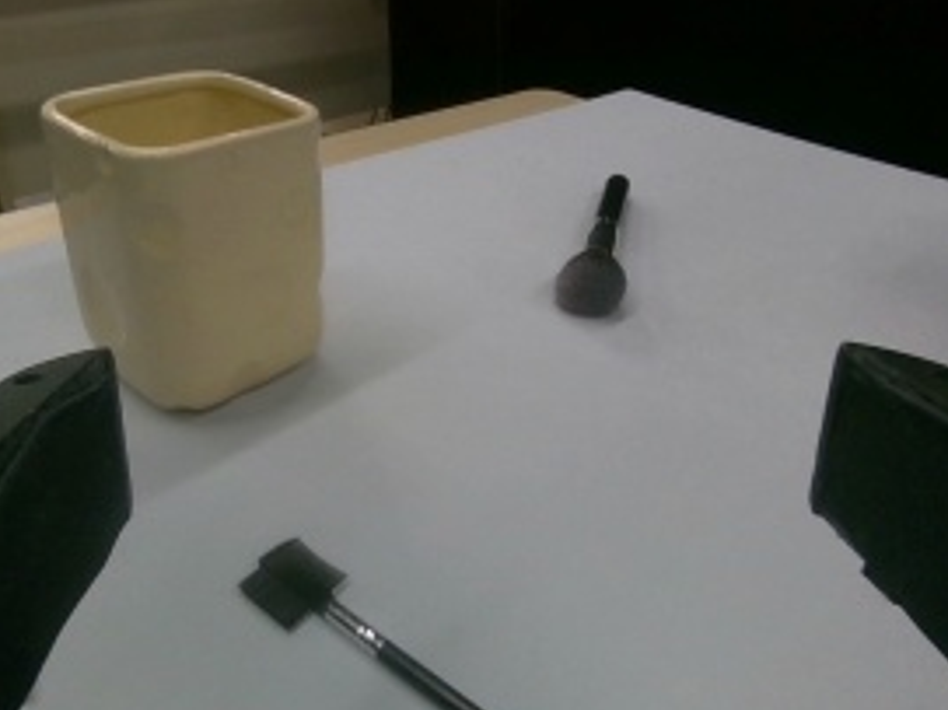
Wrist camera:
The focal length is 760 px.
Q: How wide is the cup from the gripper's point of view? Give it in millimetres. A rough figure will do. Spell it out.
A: Ninety-four millimetres.
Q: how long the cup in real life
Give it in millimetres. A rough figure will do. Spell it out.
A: One hundred thirty-two millimetres.
